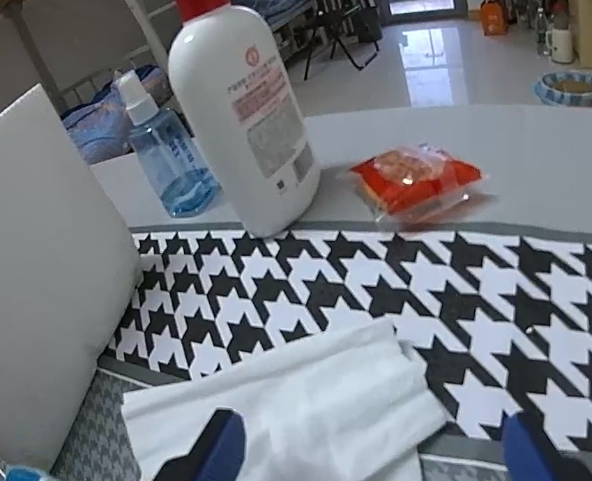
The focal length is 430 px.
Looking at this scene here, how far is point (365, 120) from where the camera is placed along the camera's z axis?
36.5 cm

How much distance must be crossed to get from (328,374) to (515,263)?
0.359 ft

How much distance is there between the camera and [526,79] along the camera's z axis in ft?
6.370

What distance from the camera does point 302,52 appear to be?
10.752 ft

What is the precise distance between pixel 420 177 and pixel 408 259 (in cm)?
4.8

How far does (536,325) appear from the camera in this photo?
166mm

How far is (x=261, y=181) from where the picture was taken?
259mm

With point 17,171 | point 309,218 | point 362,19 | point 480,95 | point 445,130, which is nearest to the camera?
point 17,171

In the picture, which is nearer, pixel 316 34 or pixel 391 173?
pixel 391 173

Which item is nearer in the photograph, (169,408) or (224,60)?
(169,408)

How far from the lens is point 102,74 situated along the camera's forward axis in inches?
91.26

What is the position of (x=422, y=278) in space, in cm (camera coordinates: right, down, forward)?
(6.5, 1.9, 21.1)

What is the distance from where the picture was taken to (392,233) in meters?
0.245

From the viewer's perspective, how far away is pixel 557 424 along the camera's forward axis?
0.427 ft

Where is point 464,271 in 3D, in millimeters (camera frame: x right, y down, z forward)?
(85, 15, 204)

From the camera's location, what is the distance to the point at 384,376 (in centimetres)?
16.7

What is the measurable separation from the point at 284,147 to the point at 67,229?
14.4cm

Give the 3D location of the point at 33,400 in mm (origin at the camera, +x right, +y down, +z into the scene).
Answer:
(-158, 83, 203)

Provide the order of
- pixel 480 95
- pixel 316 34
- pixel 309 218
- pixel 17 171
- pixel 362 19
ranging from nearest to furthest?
pixel 17 171
pixel 309 218
pixel 480 95
pixel 362 19
pixel 316 34

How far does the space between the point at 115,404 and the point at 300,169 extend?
187mm

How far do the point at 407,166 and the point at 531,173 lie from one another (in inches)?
3.26

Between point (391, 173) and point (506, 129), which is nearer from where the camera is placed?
point (391, 173)

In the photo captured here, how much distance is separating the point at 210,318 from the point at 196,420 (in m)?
0.082
